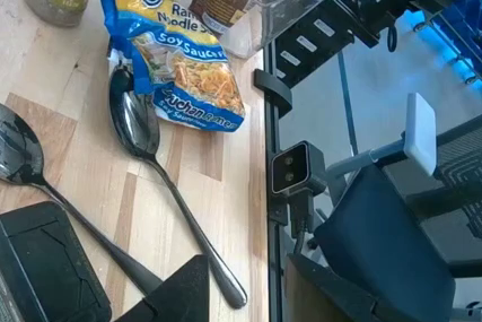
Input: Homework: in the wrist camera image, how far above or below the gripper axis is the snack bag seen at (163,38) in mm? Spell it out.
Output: Eighty-three millimetres up
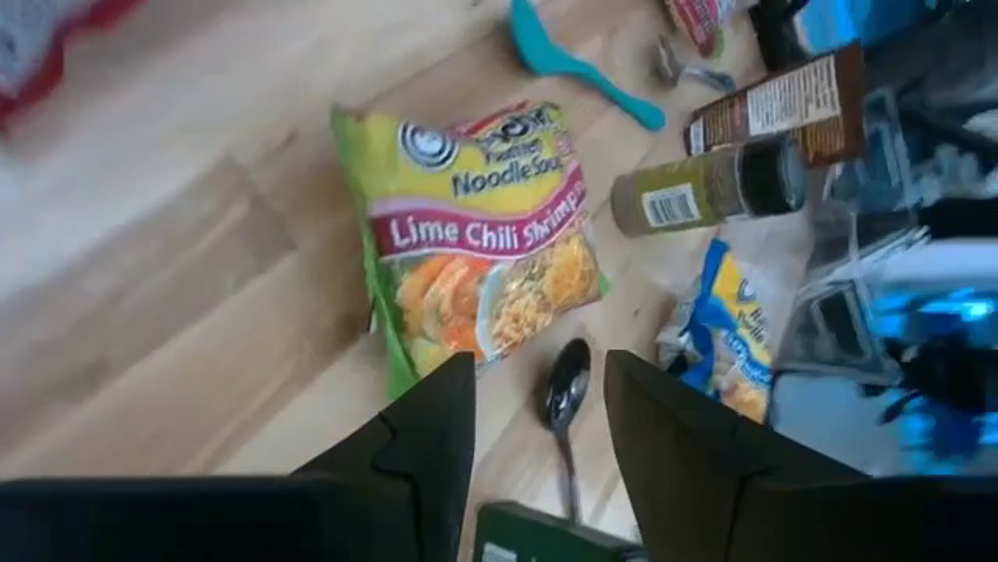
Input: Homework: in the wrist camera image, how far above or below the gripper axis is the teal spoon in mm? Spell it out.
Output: Eighty-one millimetres up
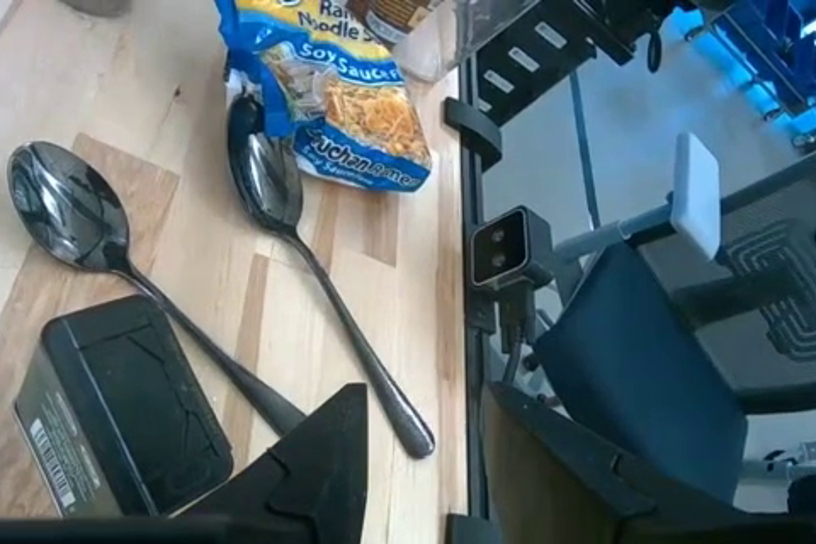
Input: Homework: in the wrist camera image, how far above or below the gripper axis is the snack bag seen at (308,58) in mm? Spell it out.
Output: Eighty-two millimetres up
